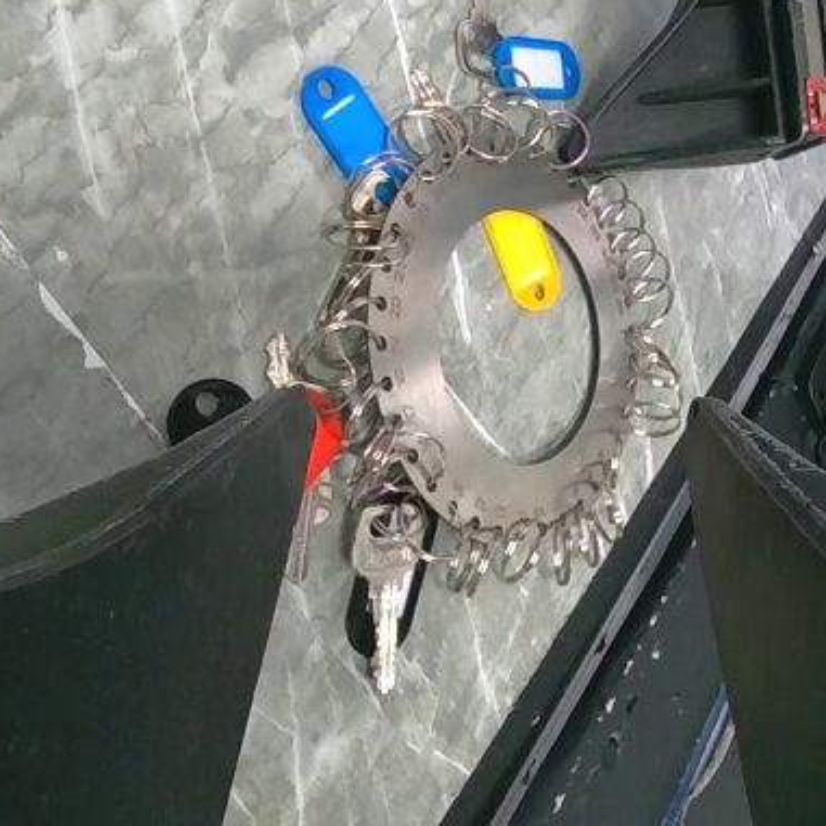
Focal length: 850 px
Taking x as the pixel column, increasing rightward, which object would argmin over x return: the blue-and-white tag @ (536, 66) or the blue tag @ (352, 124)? the blue tag
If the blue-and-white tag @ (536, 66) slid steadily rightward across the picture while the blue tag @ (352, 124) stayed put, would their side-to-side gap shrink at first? no
